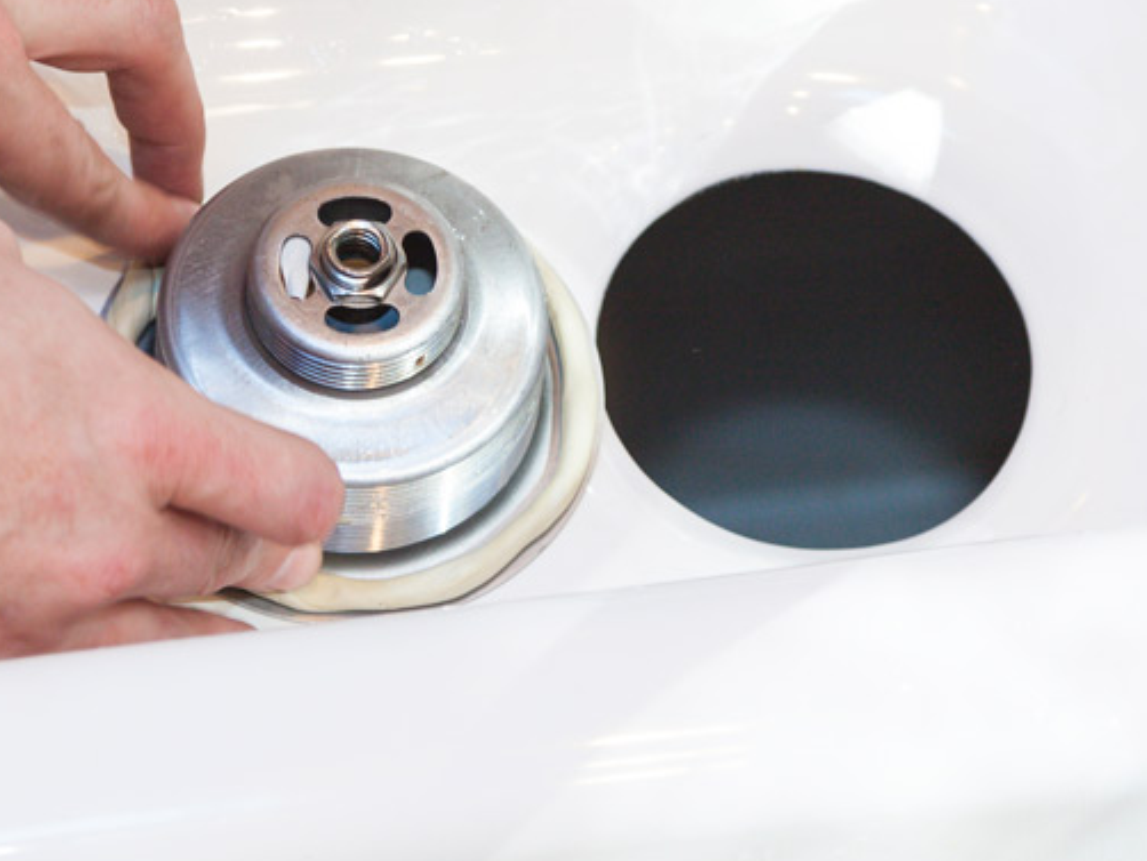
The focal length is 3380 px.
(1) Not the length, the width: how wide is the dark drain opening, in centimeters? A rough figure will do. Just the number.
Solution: 8
